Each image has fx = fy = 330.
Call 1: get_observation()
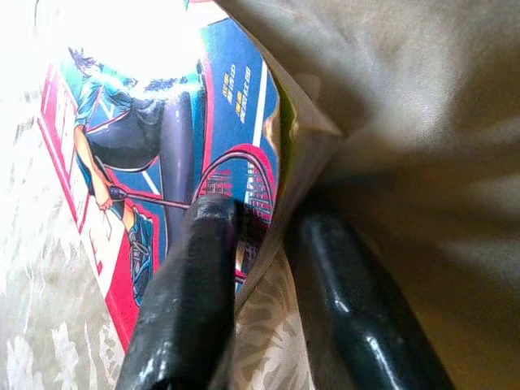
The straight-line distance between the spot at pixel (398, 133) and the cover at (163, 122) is 0.086 m.
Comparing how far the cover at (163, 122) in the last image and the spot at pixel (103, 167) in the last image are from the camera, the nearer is the cover at (163, 122) in the last image.
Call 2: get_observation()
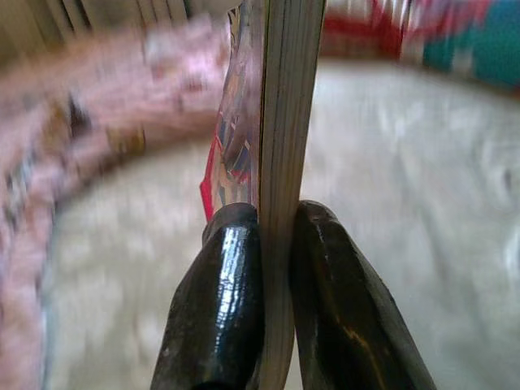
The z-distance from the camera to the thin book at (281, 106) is 0.070 m.
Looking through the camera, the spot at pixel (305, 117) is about 0.072 m away.
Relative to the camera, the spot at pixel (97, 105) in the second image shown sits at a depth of 0.645 m.
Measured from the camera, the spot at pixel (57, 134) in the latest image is 0.591 m away.
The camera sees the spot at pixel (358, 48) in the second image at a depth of 0.922 m.
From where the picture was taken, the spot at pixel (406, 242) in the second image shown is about 0.451 m away.
